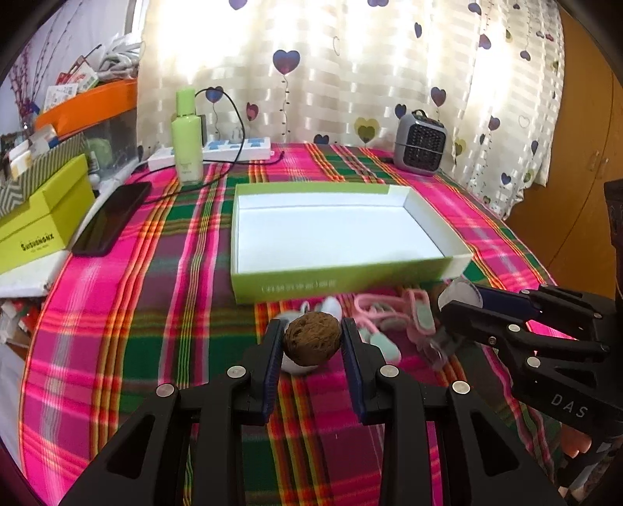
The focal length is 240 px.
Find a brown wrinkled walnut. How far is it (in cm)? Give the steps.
Pixel: (312, 338)
Edges: (284, 339), (339, 339)
Apparent size = 339 − 284 = 55 px
Real size ≈ 2.5 cm
Distance from the camera = focal length × real size ÷ apparent size = 240 × 2.5 ÷ 55 = 10.9 cm
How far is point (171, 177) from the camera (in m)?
0.351
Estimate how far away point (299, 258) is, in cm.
23.3
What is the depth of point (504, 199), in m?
0.725
